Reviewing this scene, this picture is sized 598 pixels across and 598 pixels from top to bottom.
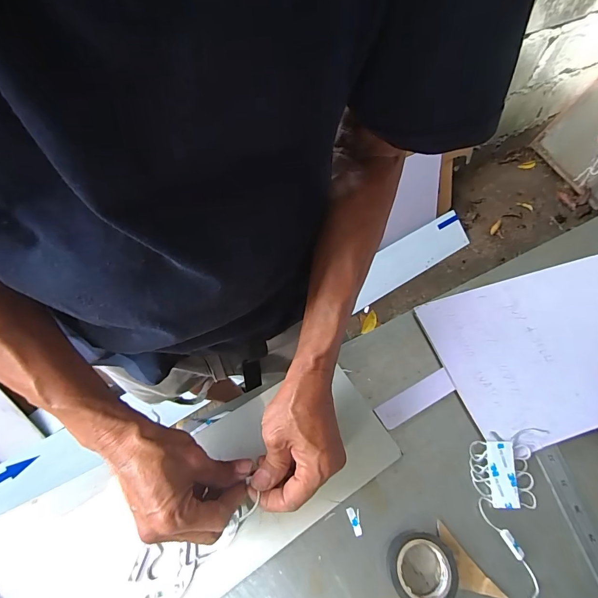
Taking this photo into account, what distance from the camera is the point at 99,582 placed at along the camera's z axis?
12.98 inches

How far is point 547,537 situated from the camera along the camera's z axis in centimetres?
36.1

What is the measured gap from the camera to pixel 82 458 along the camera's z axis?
1.054 meters

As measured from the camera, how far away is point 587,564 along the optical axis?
354 mm

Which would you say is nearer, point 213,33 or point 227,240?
point 213,33

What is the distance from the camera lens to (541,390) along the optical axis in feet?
1.404

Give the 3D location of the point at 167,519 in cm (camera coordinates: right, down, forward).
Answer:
(-9.9, 16.6, 27.5)

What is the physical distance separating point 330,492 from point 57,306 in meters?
0.304

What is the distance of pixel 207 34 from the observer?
0.180 meters

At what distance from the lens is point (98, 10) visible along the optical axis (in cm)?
15.4

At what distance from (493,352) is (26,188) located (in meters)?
0.486

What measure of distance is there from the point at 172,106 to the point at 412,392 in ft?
1.222

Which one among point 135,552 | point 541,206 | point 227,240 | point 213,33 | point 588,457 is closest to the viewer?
point 213,33

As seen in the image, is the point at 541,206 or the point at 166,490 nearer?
the point at 166,490

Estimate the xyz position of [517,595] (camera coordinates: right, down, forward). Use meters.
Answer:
(0.202, 0.275, 0.338)

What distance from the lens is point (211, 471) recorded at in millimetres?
326

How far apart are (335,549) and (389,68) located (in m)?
0.405

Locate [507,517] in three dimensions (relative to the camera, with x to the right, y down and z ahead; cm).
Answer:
(20.9, 22.0, 36.7)

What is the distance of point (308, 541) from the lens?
354 millimetres

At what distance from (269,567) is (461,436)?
9.47 inches

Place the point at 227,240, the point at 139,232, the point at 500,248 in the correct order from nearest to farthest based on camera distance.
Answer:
the point at 139,232 < the point at 227,240 < the point at 500,248

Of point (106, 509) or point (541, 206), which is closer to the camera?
point (106, 509)

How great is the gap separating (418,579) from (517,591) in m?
0.090
